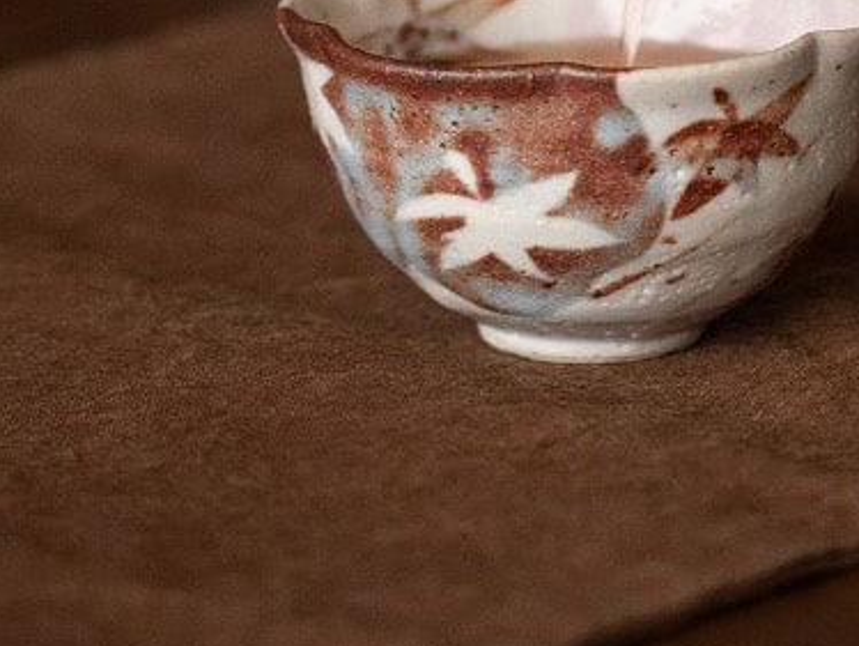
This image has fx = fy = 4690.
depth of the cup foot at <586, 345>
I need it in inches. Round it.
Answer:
Approximately 23 inches.
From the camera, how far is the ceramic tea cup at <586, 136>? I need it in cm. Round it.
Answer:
56 centimetres, roughly.
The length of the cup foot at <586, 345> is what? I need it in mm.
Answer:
I'd guess 26 millimetres.
